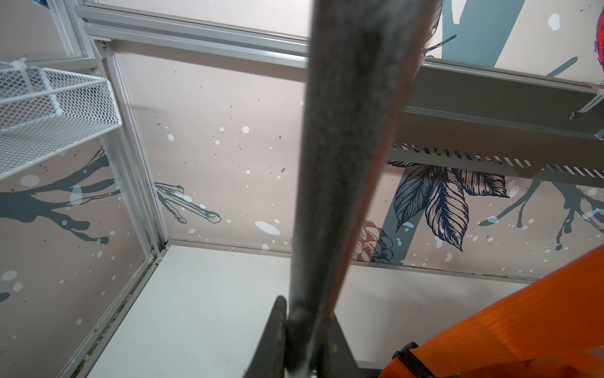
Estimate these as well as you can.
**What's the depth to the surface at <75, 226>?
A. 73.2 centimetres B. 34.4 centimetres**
B

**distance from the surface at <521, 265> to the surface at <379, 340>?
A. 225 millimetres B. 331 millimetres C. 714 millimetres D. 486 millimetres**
D

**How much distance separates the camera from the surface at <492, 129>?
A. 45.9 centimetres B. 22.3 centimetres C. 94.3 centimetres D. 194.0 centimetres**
B

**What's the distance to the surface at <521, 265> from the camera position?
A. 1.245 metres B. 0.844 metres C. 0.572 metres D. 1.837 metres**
C

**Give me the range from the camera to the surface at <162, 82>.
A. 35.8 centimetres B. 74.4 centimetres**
A

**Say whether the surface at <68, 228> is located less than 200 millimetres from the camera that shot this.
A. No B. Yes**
A

